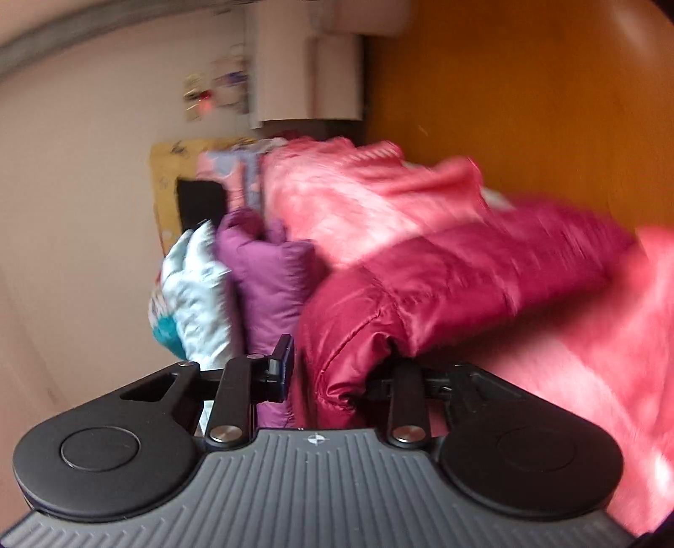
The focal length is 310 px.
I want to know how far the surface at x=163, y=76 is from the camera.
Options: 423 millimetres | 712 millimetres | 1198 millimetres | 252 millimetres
1198 millimetres
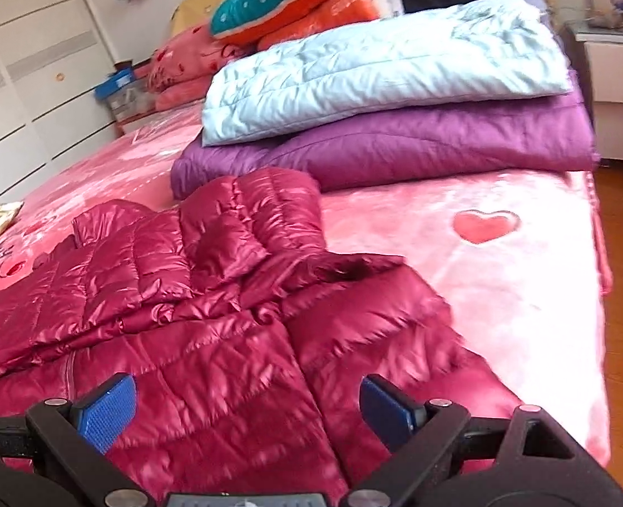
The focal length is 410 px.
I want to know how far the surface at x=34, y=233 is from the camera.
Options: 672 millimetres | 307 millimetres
672 millimetres
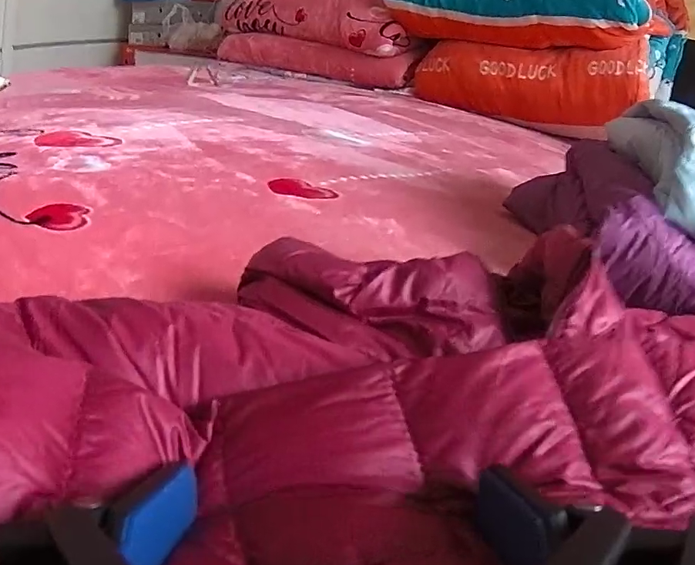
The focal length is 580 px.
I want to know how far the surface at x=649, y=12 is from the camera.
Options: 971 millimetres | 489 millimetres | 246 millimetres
971 millimetres
